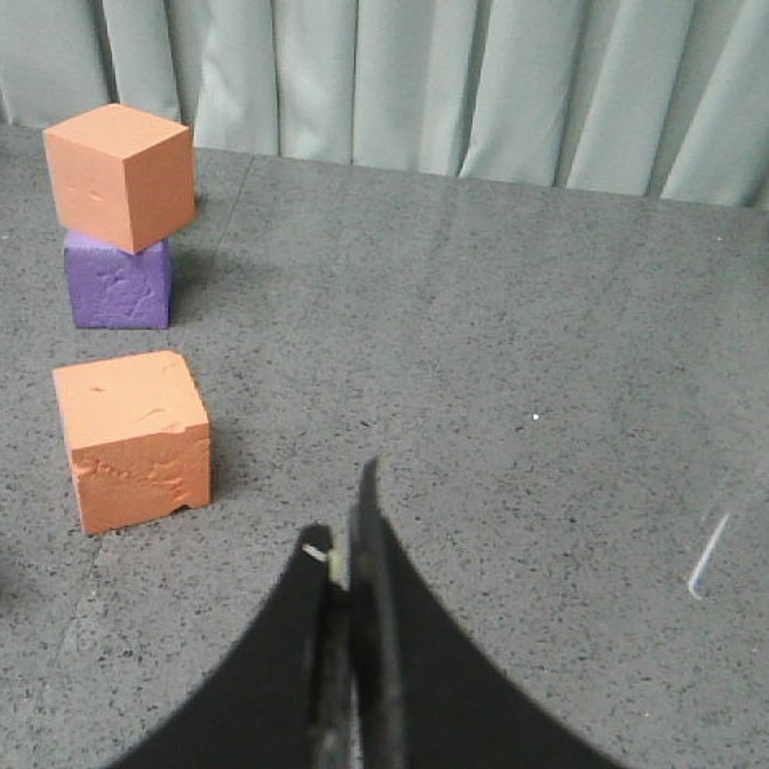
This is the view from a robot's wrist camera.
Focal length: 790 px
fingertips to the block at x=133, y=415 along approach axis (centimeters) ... 23.8
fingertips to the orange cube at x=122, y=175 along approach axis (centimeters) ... 35.4
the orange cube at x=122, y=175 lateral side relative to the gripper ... left
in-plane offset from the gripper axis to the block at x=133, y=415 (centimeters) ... left: 9.8, down: 8.0
